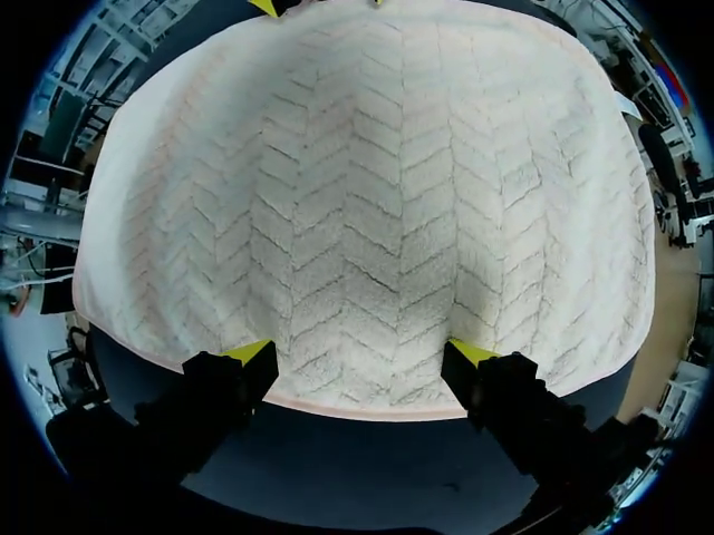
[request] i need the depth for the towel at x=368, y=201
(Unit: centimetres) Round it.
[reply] 11
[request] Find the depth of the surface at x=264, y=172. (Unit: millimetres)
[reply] 120
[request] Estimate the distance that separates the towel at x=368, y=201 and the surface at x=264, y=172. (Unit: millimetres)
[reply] 64
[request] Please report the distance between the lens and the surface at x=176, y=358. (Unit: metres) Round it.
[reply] 0.13
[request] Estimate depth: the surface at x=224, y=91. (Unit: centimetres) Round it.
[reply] 13
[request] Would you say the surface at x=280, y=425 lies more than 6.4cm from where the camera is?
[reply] yes
